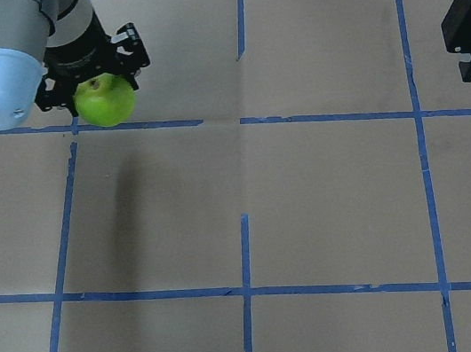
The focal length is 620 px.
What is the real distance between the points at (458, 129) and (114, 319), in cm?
52.6
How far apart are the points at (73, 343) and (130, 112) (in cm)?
32.4
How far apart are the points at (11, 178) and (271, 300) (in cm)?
39.6
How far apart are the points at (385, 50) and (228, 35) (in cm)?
23.3
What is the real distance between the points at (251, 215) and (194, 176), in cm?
9.7
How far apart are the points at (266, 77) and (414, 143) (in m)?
0.229
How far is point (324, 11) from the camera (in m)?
0.951
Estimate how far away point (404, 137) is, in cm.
86.1
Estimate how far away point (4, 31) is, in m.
0.489
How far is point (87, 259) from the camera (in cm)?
81.2
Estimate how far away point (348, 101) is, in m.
0.886
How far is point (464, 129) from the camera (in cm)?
86.2
